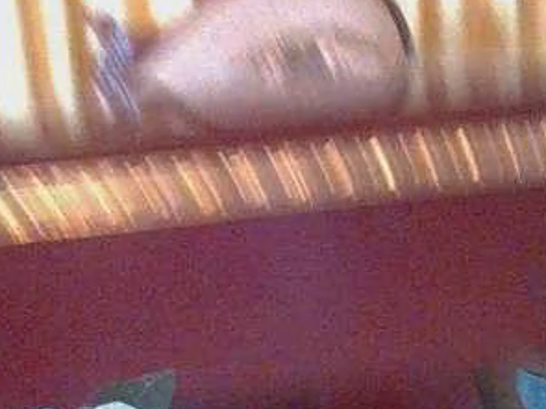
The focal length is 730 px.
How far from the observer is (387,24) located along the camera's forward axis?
1.93 meters

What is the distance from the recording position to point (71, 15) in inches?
93.70

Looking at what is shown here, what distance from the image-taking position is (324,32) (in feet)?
5.59

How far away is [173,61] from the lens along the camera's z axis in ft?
6.20

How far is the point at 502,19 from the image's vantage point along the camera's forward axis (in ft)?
8.44

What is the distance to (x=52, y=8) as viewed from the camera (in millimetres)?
2367

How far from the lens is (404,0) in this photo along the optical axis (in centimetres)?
251.1
